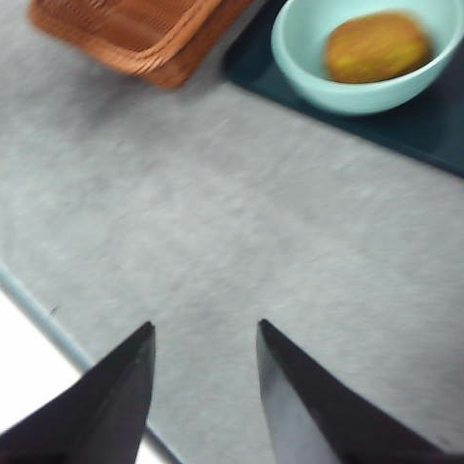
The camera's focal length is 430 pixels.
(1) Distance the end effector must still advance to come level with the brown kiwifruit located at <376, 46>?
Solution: 21.1 centimeters.
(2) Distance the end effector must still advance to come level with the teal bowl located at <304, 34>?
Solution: 25.7 centimeters.
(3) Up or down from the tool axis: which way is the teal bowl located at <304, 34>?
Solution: Up.
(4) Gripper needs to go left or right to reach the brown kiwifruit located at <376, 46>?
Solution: Right.
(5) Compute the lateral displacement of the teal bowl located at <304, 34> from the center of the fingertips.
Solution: Right 7.5 centimeters.
